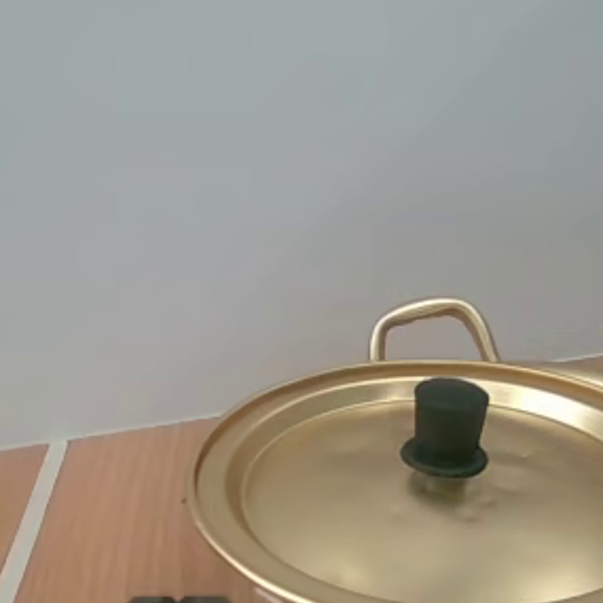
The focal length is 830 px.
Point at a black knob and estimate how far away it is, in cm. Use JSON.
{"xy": [445, 432], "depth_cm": 25.8}
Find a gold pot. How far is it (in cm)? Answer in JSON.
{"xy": [506, 576], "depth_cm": 22.6}
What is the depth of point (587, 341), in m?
0.48
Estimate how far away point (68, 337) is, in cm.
46.9
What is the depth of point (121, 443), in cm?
48.9
